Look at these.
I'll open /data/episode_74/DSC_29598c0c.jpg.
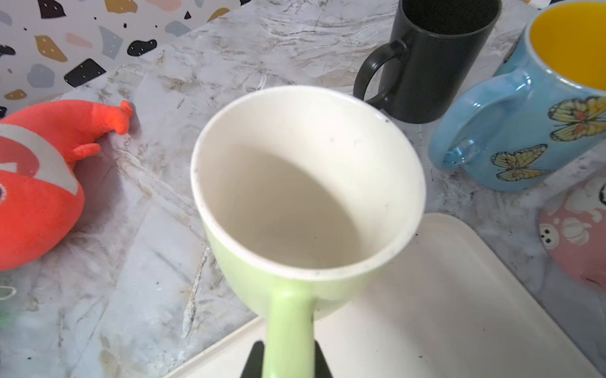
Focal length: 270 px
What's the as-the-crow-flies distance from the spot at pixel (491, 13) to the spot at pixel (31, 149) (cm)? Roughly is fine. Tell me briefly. Straight line: 43 centimetres.
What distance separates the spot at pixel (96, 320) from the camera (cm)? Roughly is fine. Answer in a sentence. I'd say 23 centimetres.
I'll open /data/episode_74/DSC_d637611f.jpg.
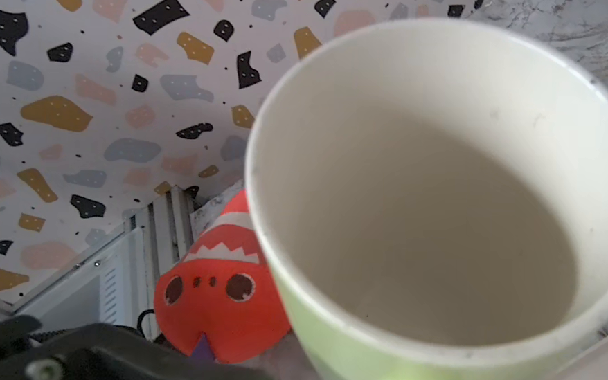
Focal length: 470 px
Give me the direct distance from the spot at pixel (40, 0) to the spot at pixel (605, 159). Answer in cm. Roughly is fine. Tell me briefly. About 59 centimetres, straight-line.
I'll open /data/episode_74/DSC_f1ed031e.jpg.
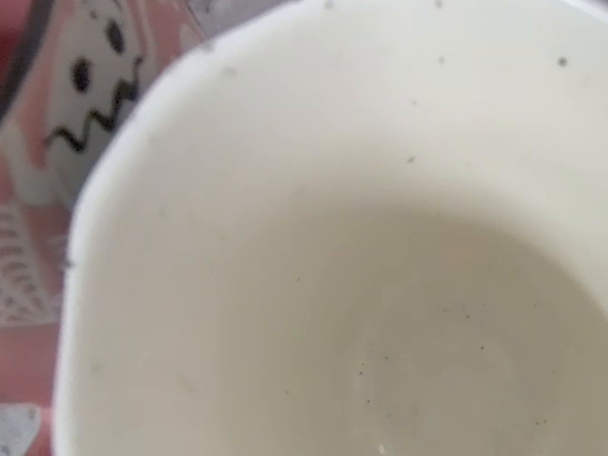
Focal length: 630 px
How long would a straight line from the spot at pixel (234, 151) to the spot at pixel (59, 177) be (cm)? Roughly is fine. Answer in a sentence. I'd say 2 centimetres.
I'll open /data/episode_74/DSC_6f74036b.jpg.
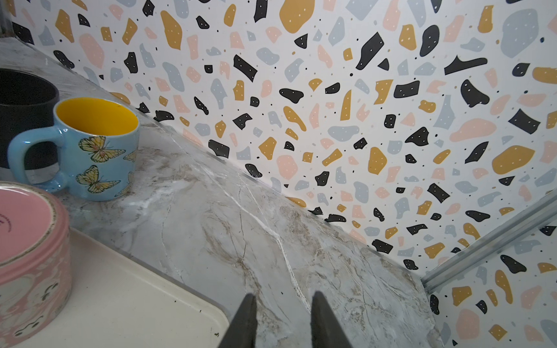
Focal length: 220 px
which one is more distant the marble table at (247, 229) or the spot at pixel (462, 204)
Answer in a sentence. The spot at pixel (462, 204) is farther.
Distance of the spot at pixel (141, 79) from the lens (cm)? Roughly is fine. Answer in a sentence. Its depth is about 51 centimetres.
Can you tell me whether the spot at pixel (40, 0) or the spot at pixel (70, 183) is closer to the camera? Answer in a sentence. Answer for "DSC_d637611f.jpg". It looks like the spot at pixel (40, 0) is nearer.
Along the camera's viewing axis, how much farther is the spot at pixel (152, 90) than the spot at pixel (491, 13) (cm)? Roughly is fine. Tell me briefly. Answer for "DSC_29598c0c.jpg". Around 12 centimetres, I think.
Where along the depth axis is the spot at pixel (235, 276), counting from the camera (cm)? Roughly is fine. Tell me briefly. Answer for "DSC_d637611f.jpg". 43 centimetres or so.
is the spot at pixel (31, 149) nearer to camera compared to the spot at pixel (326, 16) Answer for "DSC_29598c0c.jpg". yes
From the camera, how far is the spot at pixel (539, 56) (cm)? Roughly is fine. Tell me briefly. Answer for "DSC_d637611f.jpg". Roughly 10 centimetres.
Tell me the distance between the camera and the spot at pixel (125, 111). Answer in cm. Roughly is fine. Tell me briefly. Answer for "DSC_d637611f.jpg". Roughly 64 centimetres.
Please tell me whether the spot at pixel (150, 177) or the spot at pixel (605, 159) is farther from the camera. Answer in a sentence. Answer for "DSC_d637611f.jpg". The spot at pixel (150, 177) is deeper.
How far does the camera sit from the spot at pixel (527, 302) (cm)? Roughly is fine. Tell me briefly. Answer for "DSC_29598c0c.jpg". About 22 centimetres from the camera.
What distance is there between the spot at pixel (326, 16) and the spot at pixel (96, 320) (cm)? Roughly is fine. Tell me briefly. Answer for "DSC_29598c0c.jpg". 45 centimetres
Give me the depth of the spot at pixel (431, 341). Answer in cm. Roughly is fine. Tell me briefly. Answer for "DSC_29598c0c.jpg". Somewhere near 21 centimetres.
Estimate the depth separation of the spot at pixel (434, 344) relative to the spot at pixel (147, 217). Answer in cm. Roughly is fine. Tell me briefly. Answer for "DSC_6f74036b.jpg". 8 centimetres, approximately.
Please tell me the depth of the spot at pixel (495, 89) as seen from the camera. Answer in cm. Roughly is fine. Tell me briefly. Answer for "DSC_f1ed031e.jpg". 8 centimetres, roughly.
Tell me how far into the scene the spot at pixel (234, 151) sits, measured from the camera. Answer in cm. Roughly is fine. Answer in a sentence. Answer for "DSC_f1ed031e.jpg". Its depth is about 8 centimetres.
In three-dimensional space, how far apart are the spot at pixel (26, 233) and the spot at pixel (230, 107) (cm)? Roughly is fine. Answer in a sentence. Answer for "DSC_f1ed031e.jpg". The distance is about 3 centimetres.
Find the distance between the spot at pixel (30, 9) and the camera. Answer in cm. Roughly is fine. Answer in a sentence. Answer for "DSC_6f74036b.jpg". It's about 49 centimetres away.
